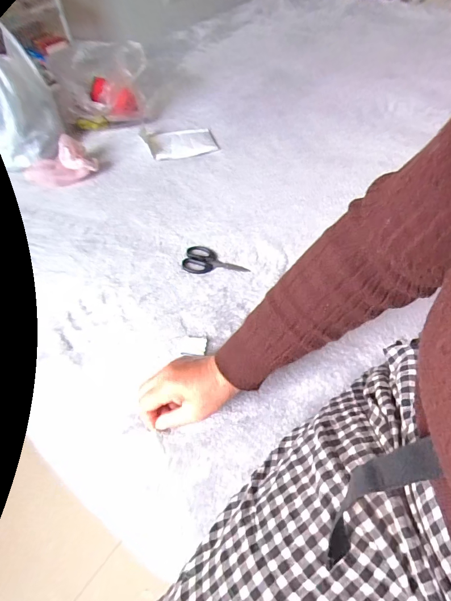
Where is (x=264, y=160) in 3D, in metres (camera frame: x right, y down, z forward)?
(0.088, -0.317, 0.788)

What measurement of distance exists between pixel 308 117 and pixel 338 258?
2.390ft

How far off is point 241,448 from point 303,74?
43.27 inches

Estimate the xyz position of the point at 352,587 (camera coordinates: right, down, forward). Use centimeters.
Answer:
(9.3, 21.1, 25.6)

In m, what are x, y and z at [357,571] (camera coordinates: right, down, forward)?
(0.099, 0.202, 0.260)

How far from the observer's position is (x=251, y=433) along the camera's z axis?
1.408 ft

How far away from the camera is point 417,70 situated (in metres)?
1.015

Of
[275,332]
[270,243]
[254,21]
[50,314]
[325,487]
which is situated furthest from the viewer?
[254,21]

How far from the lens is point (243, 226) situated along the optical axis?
2.202 ft

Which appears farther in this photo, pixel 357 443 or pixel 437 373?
pixel 357 443

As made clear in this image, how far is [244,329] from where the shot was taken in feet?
1.284

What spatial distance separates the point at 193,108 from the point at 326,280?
2.726ft

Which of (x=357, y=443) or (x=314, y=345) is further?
(x=314, y=345)

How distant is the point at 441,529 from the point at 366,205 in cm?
25.1

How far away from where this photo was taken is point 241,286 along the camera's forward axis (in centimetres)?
58.6

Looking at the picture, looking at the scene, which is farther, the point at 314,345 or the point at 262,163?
the point at 262,163

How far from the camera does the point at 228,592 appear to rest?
277mm

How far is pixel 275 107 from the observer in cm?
95.4

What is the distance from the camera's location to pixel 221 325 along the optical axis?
537mm

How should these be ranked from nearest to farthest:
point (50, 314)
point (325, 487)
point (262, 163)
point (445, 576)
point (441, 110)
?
point (445, 576) < point (325, 487) < point (50, 314) < point (262, 163) < point (441, 110)

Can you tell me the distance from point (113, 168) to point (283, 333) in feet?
2.080

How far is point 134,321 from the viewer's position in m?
0.525

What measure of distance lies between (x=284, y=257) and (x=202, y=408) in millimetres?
337
